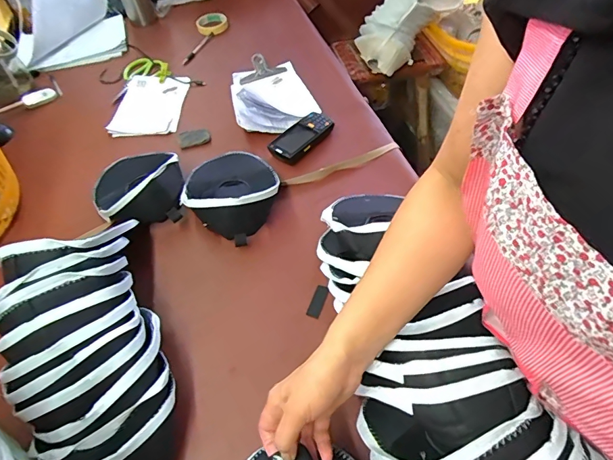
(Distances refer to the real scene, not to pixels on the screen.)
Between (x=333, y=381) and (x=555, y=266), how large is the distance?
0.841ft

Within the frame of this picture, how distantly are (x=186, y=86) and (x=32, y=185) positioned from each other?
0.423 meters

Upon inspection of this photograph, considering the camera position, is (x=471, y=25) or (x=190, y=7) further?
(x=471, y=25)

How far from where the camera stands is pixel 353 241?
583mm

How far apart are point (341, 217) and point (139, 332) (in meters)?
0.332

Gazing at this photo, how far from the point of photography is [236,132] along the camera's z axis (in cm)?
91.1

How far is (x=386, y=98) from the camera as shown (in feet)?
5.633

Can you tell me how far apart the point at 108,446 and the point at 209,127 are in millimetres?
655

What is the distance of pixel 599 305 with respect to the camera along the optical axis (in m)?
0.207

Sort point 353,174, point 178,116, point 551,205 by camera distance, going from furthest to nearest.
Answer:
point 178,116, point 353,174, point 551,205

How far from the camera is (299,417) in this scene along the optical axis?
1.355 feet

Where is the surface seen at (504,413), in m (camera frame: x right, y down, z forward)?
(0.187, 0.173, 0.395)

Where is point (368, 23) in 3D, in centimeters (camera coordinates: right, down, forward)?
(18.9, -63.3, 128.0)

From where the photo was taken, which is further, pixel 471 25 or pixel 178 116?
pixel 471 25

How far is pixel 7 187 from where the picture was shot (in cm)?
80.7

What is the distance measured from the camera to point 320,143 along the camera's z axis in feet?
2.752

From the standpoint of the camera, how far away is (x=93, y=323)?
1.650 feet

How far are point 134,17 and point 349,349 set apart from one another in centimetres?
116.5

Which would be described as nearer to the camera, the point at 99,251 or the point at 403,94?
the point at 99,251

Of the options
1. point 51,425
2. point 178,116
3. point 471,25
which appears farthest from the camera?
point 471,25

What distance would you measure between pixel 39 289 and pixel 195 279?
234 millimetres

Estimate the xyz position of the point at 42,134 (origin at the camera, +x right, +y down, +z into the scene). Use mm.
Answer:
(-632, -228, 1001)

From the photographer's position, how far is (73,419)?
45.4 centimetres
